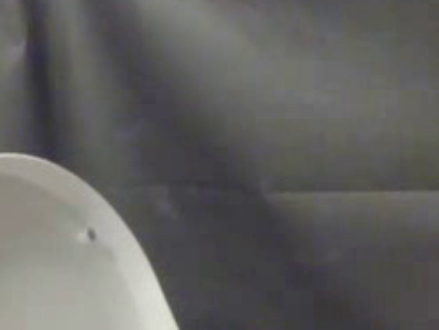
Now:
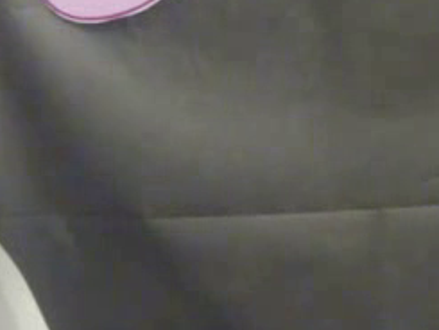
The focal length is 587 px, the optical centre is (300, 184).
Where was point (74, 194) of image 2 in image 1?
[183, 165]
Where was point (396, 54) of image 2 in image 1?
out of view
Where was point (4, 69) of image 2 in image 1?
[107, 32]
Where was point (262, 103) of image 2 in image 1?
[393, 76]
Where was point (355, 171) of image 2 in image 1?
out of view
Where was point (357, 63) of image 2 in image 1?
out of view
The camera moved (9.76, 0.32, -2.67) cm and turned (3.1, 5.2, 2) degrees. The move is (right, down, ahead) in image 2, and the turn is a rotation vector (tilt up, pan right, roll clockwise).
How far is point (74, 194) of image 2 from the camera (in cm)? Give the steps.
Same point in image 1: (183, 165)
Lens distortion: too large to triangulate
Depth ~ 83.9 cm
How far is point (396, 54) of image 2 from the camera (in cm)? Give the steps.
Same point in image 1: out of view, so can't triangulate
Depth ~ 73.6 cm
